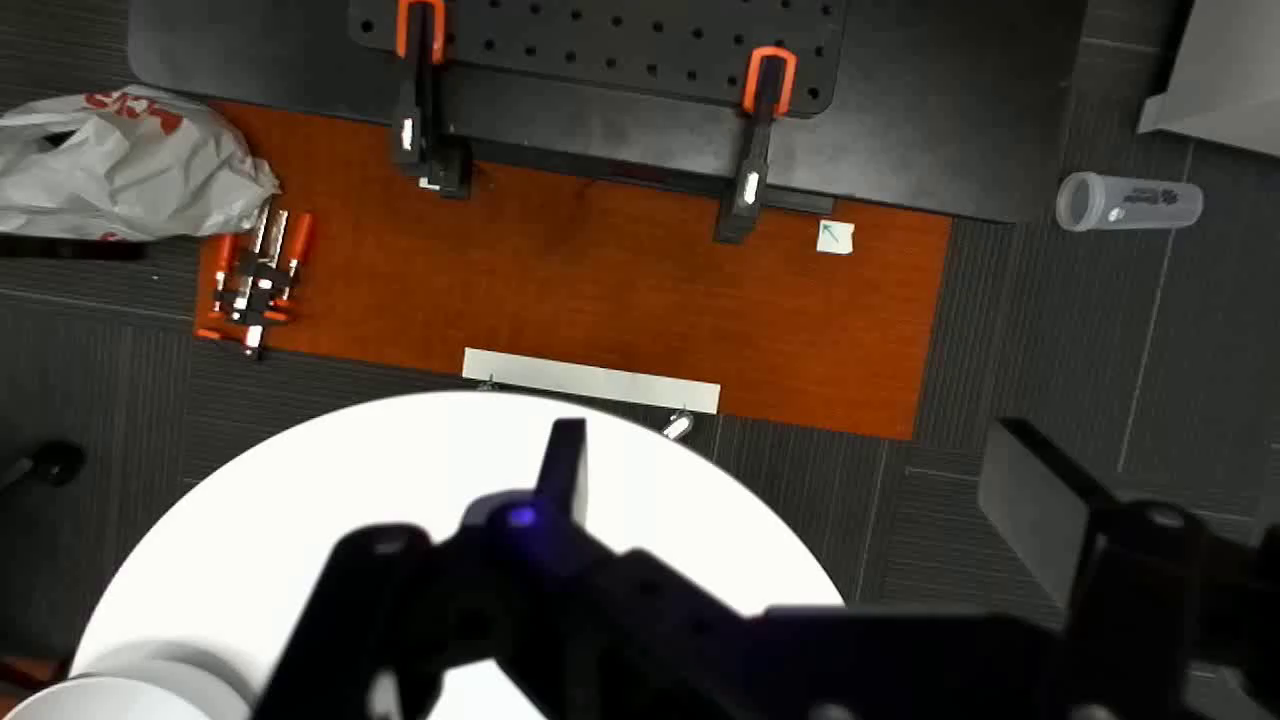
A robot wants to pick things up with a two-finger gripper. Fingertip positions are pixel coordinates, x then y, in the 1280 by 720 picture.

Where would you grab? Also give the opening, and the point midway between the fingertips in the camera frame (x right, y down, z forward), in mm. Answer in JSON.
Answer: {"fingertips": [[730, 131], [781, 142]], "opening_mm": 35, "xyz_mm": [72, -147, 479]}

